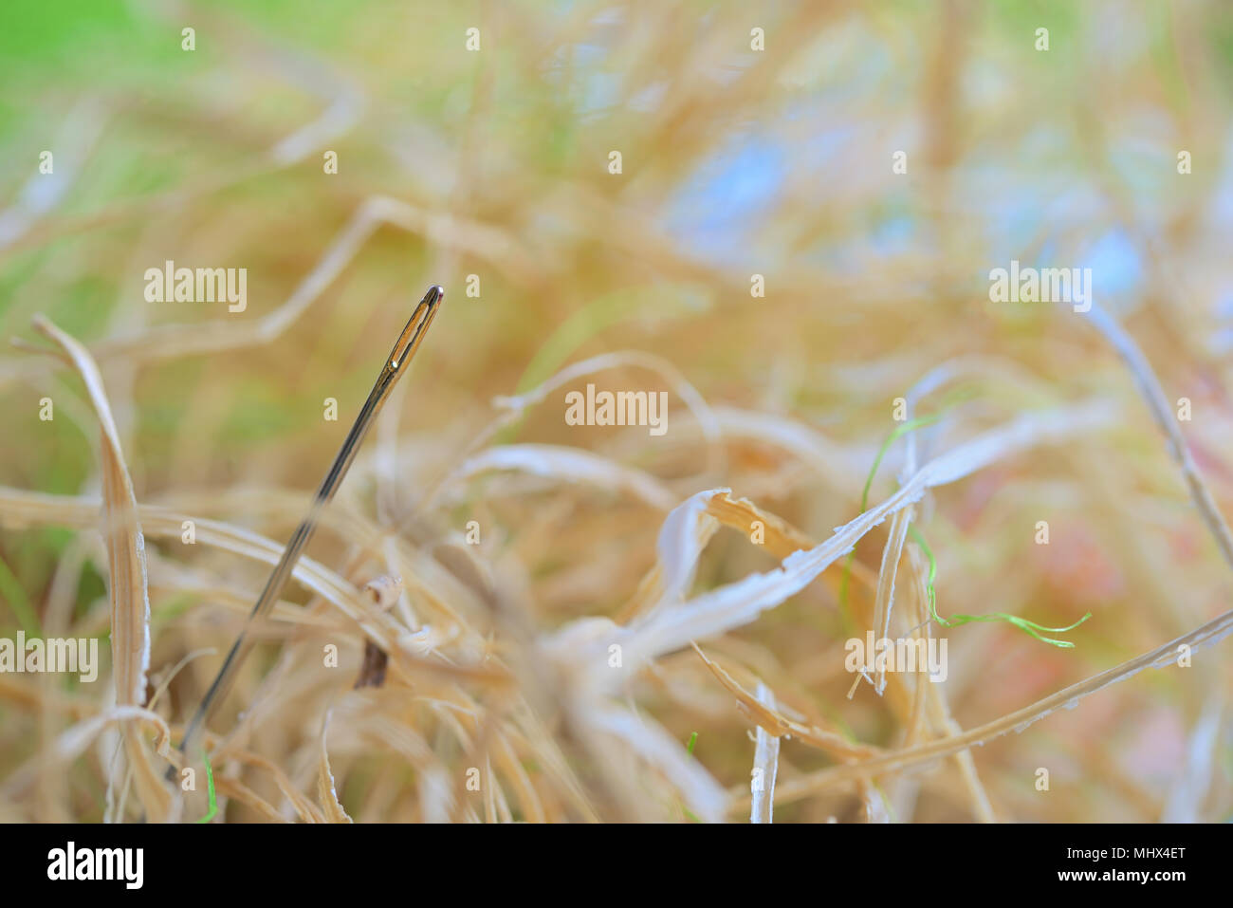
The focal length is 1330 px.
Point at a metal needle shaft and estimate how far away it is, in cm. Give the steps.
Pixel: (320, 502)
Endpoints: (172, 776), (438, 287)
Size in the image = sqrt((438 - 172)^2 + (776 - 287)^2) = 557 px
True size: about 4.0 cm
Distance from the camera = focal length * true size / size in the image = 1330 * 4.0 / 557 = 9.6 cm
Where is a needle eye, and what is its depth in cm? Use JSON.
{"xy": [415, 327], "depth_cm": 9.6}
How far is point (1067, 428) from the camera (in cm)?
14.3
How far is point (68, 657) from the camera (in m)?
0.140
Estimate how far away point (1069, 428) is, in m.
0.143
